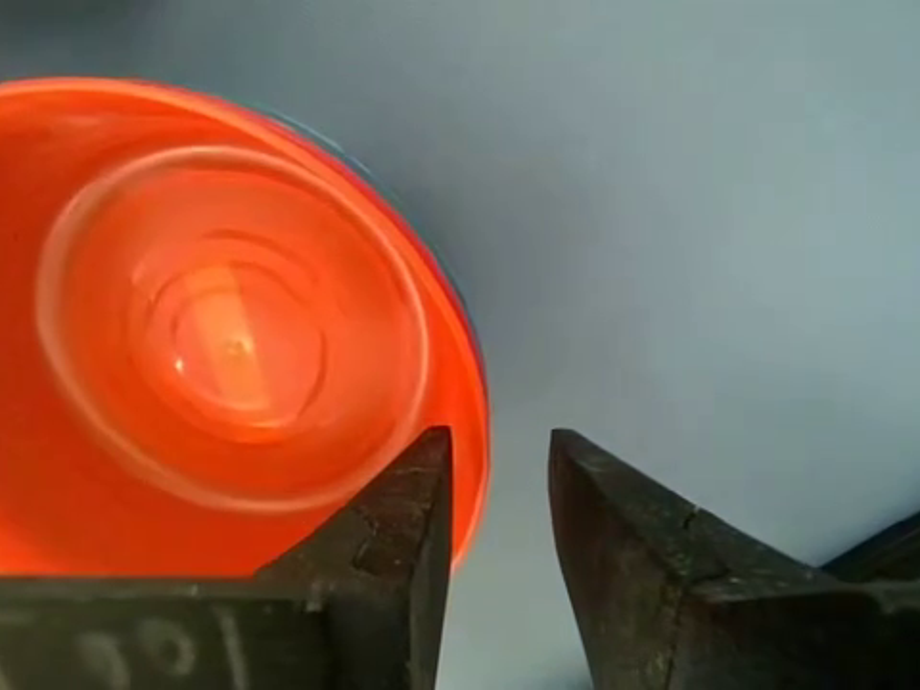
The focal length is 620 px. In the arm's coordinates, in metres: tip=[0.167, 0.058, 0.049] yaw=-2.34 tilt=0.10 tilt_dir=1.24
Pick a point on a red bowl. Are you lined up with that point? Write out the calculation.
Red bowl: at (171, 326)
Going straight down, the gripper lands at: (502, 345)
Offset right in the picture ≈ -0.069 m
Offset up in the picture ≈ 0.012 m
Picture right, in the arm's axes = (cos(yaw), sin(yaw)) = (cos(-2.34), sin(-2.34)) = (-0.696, -0.718)
Picture up, in the arm's axes = (-sin(yaw), cos(yaw)) = (0.718, -0.696)
Move = offset right * picture right + offset up * picture up = -0.069 * (-0.696, -0.718) + 0.012 * (0.718, -0.696) = (0.057, 0.041) m
Goal = tip + move = (0.167, 0.058) + (0.057, 0.041) = (0.224, 0.099) m
Distance to move = sqrt(0.057^2 + 0.041^2) = 0.070 m
Lined up (within 0.02 m)? 0.070 >= 0.02, so no
